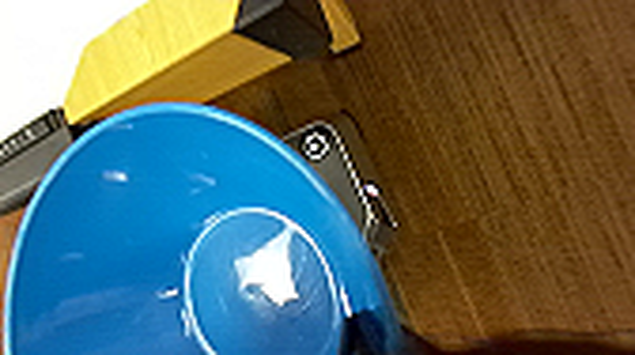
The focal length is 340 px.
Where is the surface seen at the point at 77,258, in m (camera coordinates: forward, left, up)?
(0.163, 0.115, -0.039)

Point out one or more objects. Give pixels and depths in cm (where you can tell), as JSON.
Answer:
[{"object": "gaming table", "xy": [190, 58]}, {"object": "wooden floor", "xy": [531, 171], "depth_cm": 89.3}]

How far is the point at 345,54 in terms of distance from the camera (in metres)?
1.008

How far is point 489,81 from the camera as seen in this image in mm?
891

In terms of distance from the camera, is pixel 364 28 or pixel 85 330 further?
pixel 364 28

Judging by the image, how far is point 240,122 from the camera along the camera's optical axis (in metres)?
0.130

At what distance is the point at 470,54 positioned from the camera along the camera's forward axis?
896 millimetres

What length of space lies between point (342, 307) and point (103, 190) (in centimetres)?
12.0

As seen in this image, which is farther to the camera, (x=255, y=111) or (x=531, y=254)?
(x=255, y=111)

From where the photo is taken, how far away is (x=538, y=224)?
2.974ft

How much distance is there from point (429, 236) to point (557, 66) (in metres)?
0.545

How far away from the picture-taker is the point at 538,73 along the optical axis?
0.848 m

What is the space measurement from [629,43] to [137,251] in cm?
106.1

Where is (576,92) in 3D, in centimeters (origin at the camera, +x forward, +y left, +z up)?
(82.3, -62.7, 20.6)

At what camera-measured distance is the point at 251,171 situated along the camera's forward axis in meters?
0.151

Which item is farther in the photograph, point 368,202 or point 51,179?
point 368,202

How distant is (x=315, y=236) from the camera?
144mm

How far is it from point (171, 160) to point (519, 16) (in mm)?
974
